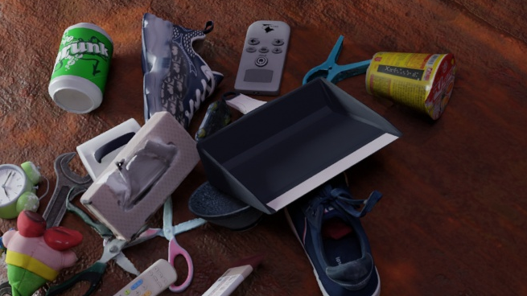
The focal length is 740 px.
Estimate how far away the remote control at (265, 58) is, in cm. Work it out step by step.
Edges: (272, 20), (256, 94)
Real size across the line of sight ≈ 12.7 cm
Size in pixels = √((272 − 256)² + (94 − 20)²) = 76 px
Distance = focal length × real size ÷ size in pixels = 740 × 12.7 ÷ 76 = 123.7 cm
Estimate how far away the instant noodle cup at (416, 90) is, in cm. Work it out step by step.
Edges: (365, 81), (455, 81)
Real size across the line of sight ≈ 13.6 cm
Size in pixels = 455 − 365 = 90 px
Distance = focal length × real size ÷ size in pixels = 740 × 13.6 ÷ 90 = 111.8 cm
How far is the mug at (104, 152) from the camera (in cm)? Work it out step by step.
Edges: (80, 160), (140, 127)
Real size across the line of sight ≈ 10.4 cm
Size in pixels = √((140 − 80)² + (160 − 127)²) = 68 px
Distance = focal length × real size ÷ size in pixels = 740 × 10.4 ÷ 68 = 113.2 cm
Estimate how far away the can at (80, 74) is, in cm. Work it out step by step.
Edges: (92, 24), (70, 112)
Real size across the line of sight ≈ 15.4 cm
Size in pixels = √((92 − 70)² + (112 − 24)²) = 91 px
Distance = focal length × real size ÷ size in pixels = 740 × 15.4 ÷ 91 = 125.2 cm
